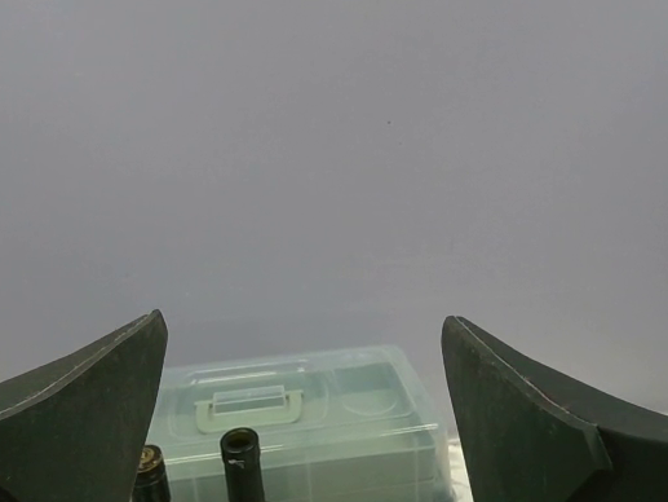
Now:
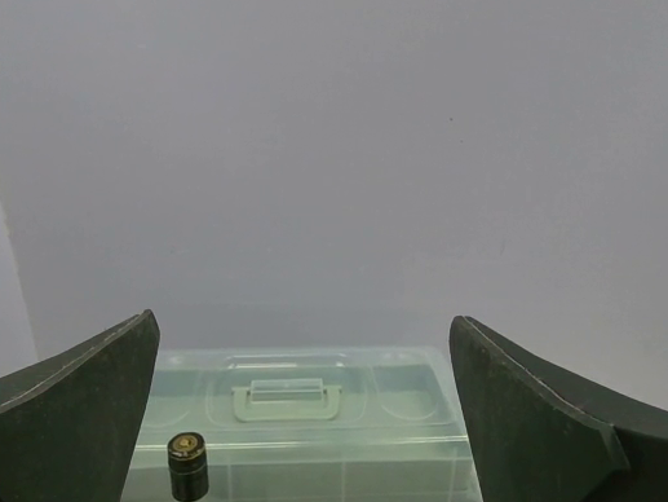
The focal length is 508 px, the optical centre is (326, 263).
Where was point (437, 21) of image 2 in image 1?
[364, 30]
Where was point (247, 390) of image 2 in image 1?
[209, 402]
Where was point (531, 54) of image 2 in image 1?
[457, 56]
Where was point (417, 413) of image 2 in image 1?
[378, 408]
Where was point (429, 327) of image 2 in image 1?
[389, 327]
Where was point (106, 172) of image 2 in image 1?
[53, 201]
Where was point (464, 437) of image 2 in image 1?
[425, 427]
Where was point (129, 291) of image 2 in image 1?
[87, 318]
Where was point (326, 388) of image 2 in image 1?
[288, 394]
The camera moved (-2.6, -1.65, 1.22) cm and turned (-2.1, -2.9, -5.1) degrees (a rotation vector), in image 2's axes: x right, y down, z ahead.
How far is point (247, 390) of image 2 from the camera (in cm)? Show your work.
Same point in image 1: (209, 402)
Lens distortion: small
Without the rotation = (209, 402) rotated by (2.1, 2.9, 5.1) degrees = (226, 371)
Parallax in x = 226 - 247 = -21 px
Pixels from centre = 226 - 326 = -100 px
Depth = (focal length · move right - pixels from centre · move ahead) / parallax = (508 · (-2.6) - (-100) · 1.22) / (-21) = (-1320.8 - (-122)) / (-21) = -1198.8 / (-21) = 57.1 cm
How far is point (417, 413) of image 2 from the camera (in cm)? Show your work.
Same point in image 1: (378, 408)
Lens distortion: small
Without the rotation = (378, 408) rotated by (2.1, 2.9, 5.1) degrees = (391, 394)
Parallax in x = 391 - 417 = -26 px
Pixels from centre = 391 - 326 = 65 px
Depth = (focal length · move right - pixels from centre · move ahead) / parallax = (508 · (-2.6) - 65 · 1.22) / (-26) = (-1320.8 - 79.3) / (-26) = -1400.1 / (-26) = 53.8 cm
